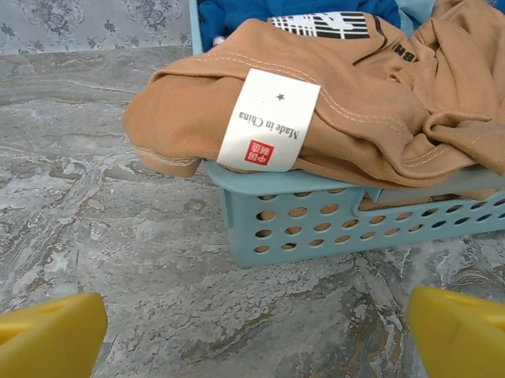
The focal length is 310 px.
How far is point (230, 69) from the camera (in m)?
0.115
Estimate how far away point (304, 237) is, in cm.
15.7
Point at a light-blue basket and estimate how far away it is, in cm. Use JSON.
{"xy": [316, 220], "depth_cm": 14.4}
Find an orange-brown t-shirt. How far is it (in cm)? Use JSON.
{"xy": [355, 94], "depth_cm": 11.8}
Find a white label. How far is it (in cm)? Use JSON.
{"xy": [267, 118], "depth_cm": 10.0}
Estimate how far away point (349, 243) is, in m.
0.172
